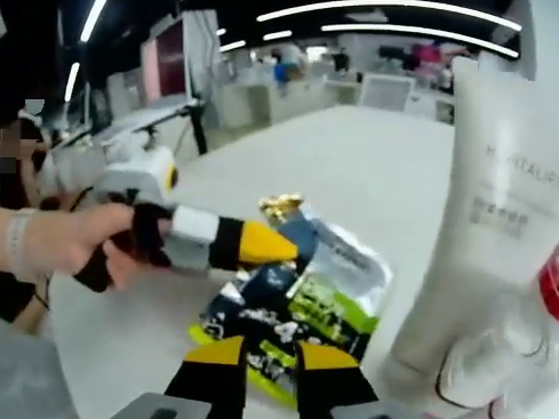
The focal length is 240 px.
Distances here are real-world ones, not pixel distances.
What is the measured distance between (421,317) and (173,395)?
0.11 m

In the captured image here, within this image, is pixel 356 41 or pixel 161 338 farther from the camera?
pixel 356 41

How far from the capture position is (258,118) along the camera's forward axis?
3555 millimetres

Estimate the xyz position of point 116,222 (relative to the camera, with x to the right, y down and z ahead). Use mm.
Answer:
(-122, 7, 152)

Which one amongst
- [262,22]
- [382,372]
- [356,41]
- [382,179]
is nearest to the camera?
[382,372]

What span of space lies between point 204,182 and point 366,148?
352 millimetres

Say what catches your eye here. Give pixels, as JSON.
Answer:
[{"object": "tall white tube", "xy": [500, 207]}]

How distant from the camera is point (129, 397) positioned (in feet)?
0.40

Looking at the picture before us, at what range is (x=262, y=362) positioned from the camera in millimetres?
138

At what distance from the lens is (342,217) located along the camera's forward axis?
30.2cm

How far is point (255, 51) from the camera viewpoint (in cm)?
370.0

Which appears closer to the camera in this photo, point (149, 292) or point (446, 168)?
point (149, 292)

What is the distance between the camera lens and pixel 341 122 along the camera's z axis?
73.0 centimetres

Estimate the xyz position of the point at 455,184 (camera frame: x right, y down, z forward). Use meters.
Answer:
(0.061, -0.010, 0.068)

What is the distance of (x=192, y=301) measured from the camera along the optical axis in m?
0.21

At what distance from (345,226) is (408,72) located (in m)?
3.83

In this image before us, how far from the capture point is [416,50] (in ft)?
8.89

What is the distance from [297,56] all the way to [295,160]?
349.0 centimetres
